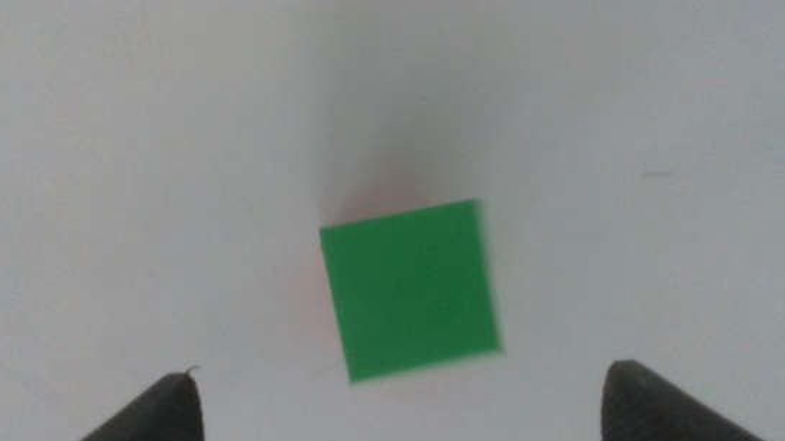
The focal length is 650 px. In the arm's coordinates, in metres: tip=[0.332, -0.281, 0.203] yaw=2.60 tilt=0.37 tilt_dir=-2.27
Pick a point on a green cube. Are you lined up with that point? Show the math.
Green cube: pixel (406, 256)
Spot straight below the gripper: (383, 341)
Offset right in the picture ≈ 0.008 m
Offset up in the picture ≈ 0.026 m
Picture right, in the arm's axes = (cos(yaw), sin(yaw)) = (cos(2.60), sin(2.60)) = (-0.857, 0.516)
Picture up, in the arm's axes = (-sin(yaw), cos(yaw)) = (-0.516, -0.857)
Move = offset right × picture right + offset up × picture up = 0.008 × (-0.857, 0.516) + 0.026 × (-0.516, -0.857) = (-0.020, -0.018) m
Target = tip + move = (0.332, -0.281) + (-0.020, -0.018) = (0.312, -0.299) m
Length of the move = √((-0.020)² + (-0.018)²) = 0.027 m
Lined up (within 0.02 m)? 0.027 ≥ 0.02, so no
